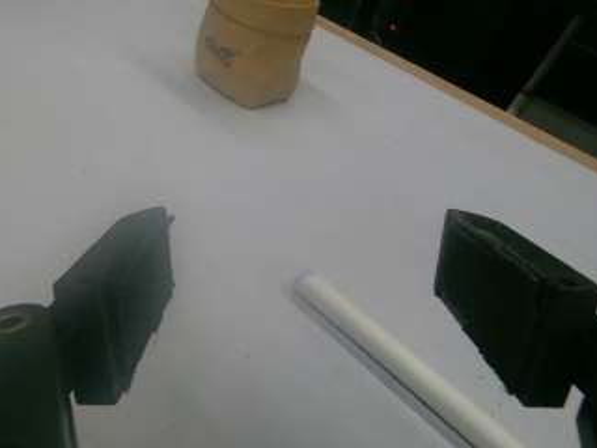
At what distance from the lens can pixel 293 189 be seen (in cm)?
25.0

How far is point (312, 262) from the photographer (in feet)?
0.692

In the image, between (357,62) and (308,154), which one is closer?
(308,154)

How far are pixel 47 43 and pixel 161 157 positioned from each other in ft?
0.527

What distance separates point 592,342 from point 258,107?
0.911 ft

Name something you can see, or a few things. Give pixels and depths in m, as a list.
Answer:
- cup (254, 49): 0.277 m
- white stick (398, 366): 0.175 m

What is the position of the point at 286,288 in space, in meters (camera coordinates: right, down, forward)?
(-0.006, 0.031, 0.194)

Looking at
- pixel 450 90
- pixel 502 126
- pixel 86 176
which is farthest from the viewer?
pixel 450 90

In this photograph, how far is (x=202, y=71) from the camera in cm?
30.9

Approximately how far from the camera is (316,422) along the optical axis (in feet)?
0.501

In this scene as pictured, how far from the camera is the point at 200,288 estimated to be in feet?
0.591

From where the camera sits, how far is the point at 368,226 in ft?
0.801

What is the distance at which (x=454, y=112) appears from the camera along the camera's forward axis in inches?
16.11

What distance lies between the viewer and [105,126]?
24.4 cm

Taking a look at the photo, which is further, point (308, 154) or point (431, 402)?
point (308, 154)

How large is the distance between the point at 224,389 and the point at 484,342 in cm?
10.0

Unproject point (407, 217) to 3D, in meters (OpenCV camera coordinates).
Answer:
(0.069, -0.004, 0.262)

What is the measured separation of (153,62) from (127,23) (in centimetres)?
7.9
